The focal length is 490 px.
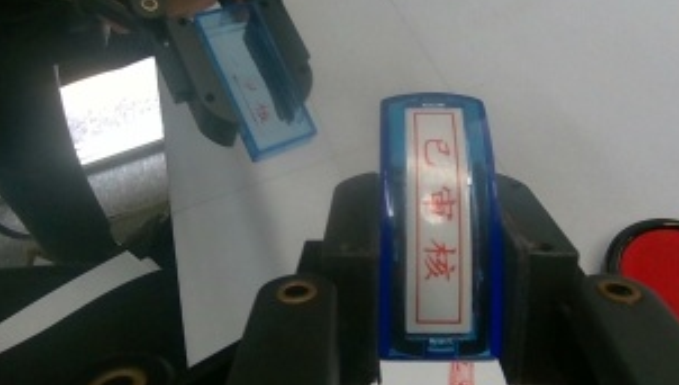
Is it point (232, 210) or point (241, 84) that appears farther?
point (232, 210)

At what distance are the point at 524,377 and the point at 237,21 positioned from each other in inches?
5.64

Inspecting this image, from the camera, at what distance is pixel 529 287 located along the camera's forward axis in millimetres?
74

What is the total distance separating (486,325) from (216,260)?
0.739ft

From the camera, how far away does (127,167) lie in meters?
1.341

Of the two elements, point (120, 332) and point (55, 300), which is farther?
point (55, 300)

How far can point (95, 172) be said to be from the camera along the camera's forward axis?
135.5cm

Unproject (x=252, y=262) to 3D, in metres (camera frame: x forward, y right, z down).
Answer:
(0.283, -0.048, 0.039)

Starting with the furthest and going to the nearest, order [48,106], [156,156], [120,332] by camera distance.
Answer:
[156,156], [48,106], [120,332]

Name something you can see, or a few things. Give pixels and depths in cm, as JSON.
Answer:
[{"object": "blue stamp", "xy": [439, 239], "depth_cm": 8.7}]

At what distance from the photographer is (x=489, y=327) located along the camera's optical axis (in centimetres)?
8.5

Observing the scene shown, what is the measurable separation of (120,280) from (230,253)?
9.8cm

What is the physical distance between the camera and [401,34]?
1.238 ft

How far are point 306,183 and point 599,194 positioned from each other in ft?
0.569

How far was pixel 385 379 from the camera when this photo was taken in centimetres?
23.1

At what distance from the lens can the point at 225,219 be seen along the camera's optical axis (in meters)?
0.305

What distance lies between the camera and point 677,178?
263 millimetres

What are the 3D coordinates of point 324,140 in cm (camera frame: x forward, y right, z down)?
(32.7, -0.9, -3.4)
